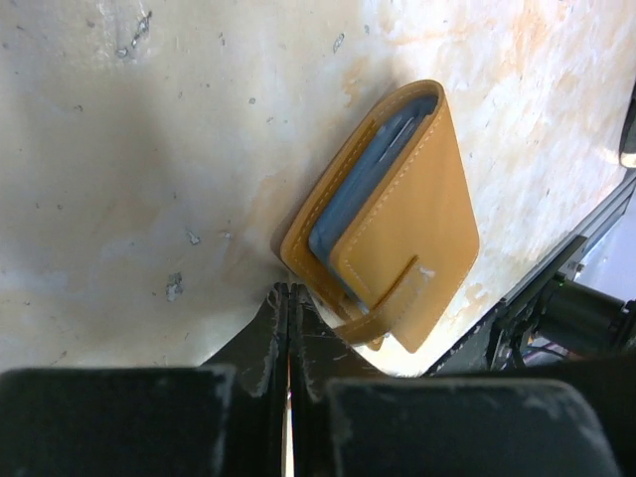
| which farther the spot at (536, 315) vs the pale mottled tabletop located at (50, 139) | the spot at (536, 315) |
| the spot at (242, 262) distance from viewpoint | 134 millimetres |
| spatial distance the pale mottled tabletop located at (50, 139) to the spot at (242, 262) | 66 millimetres |
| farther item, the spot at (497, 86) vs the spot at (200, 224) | the spot at (497, 86) |
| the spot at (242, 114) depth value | 113 millimetres |
